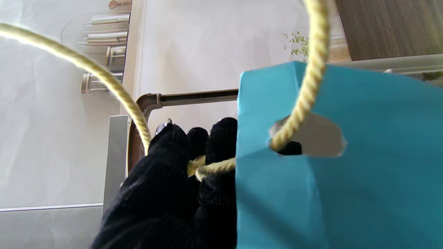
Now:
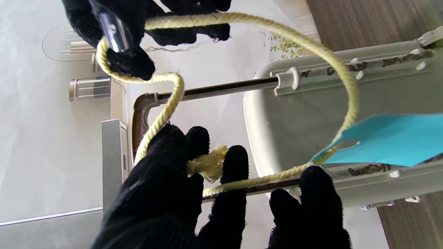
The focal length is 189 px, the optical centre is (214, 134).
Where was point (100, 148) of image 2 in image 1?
[107, 143]
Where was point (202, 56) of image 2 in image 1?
[217, 56]
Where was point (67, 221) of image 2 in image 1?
[68, 213]
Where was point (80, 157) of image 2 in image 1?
[86, 150]
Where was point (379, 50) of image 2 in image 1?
[422, 61]
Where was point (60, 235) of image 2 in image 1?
[59, 227]
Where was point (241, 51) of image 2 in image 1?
[259, 52]
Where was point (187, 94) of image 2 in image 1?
[193, 97]
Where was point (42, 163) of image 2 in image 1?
[49, 153]
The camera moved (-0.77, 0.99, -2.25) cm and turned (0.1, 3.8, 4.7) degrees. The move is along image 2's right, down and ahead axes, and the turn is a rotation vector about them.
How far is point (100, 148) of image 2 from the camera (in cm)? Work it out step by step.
Same point in image 1: (107, 143)
Lens distortion: small
Corrected for the turn = (107, 143) rotated by (-0.1, -3.8, -4.7) degrees = (91, 153)
Shift in x = 91 − 100 = -9 px, too small to triangulate
Depth ≈ 44.0 cm
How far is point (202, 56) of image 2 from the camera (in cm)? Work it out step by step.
Same point in image 1: (217, 56)
Lens distortion: small
Corrected for the turn = (217, 56) rotated by (-0.1, -3.8, -4.7) degrees = (198, 57)
Shift in x = 198 − 202 = -4 px, too small to triangulate
Depth ≈ 49.5 cm
